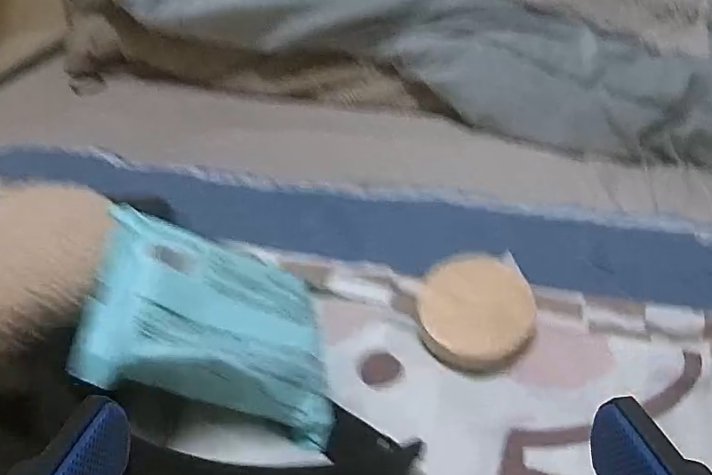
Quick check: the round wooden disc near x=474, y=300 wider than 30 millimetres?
Yes
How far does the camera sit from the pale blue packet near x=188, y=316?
It's about 250 millimetres away.
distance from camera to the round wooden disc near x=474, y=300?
303 millimetres.
